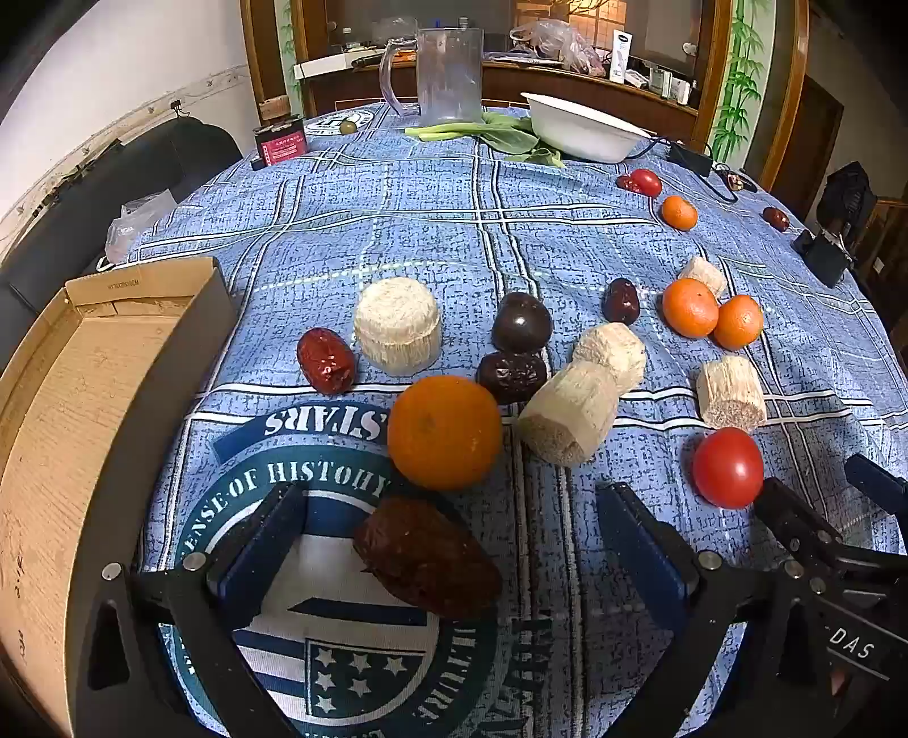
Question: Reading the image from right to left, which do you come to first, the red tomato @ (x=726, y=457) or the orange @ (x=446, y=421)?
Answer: The red tomato.

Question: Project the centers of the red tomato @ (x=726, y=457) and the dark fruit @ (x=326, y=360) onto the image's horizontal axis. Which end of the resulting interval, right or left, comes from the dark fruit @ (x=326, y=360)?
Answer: Left.

